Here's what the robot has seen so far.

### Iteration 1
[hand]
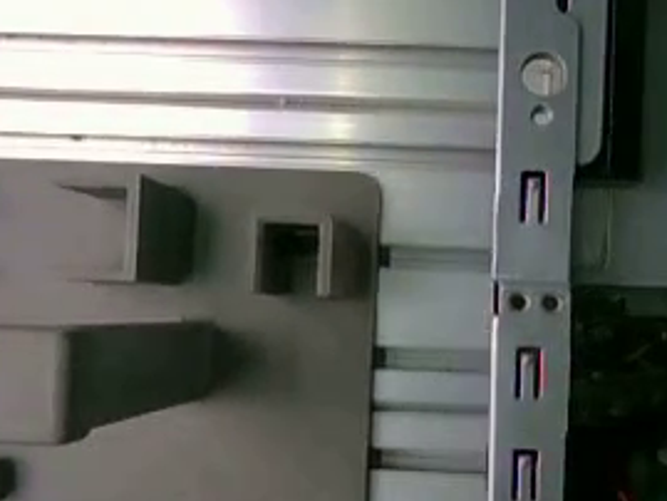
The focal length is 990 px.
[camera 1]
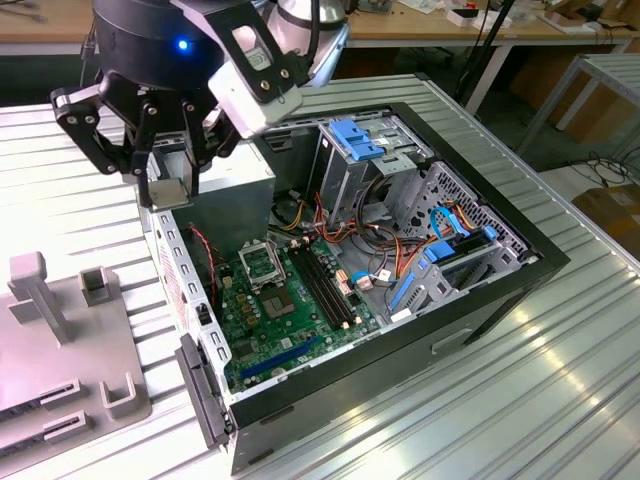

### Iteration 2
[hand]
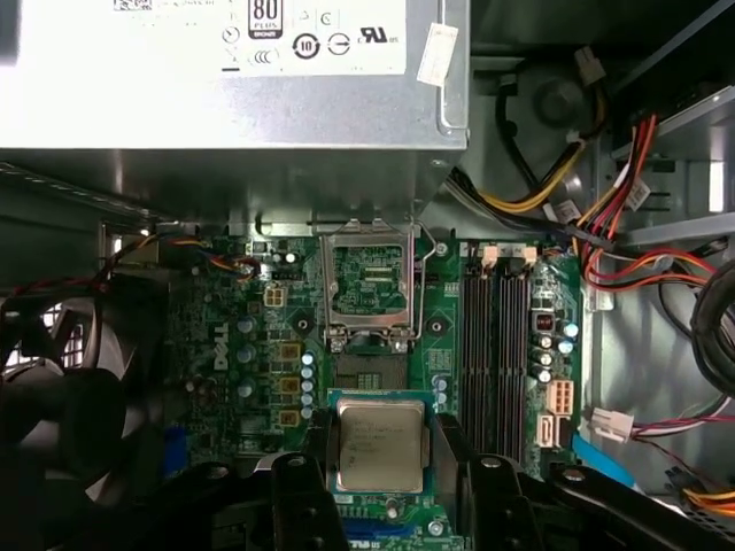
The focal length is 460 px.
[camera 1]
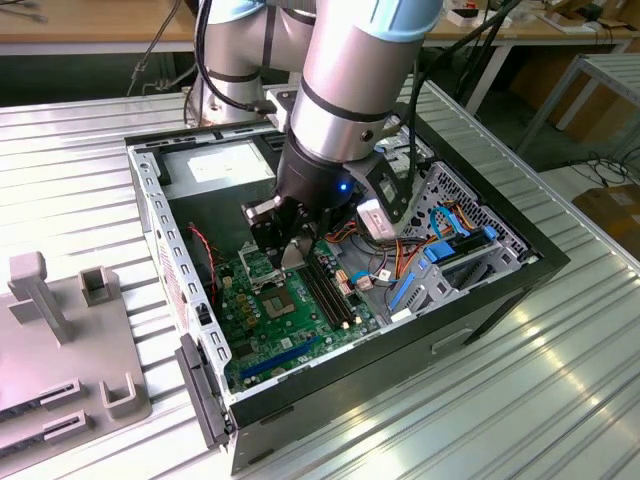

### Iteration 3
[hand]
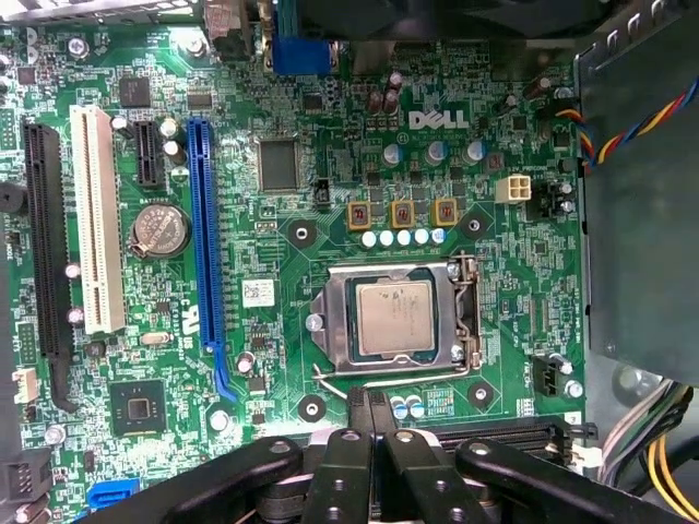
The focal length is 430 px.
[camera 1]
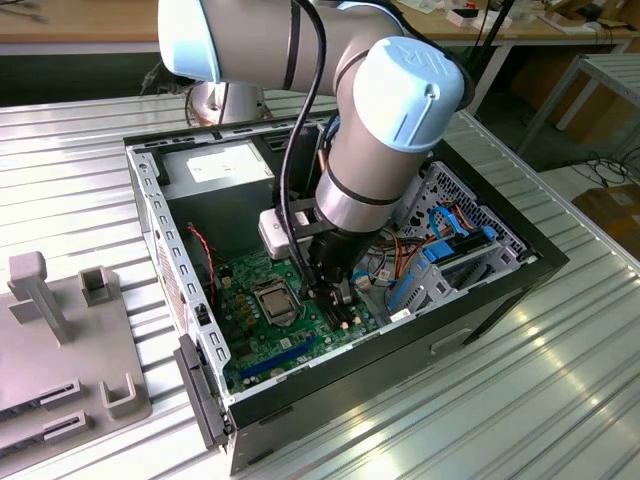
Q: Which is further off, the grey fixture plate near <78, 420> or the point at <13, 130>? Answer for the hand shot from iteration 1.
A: The point at <13, 130>.
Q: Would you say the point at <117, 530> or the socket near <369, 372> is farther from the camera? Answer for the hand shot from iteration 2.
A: The socket near <369, 372>.
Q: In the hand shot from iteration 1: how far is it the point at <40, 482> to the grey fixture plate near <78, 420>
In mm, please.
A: About 156 millimetres.
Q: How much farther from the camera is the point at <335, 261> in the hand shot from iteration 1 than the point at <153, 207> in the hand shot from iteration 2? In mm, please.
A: 141 millimetres.
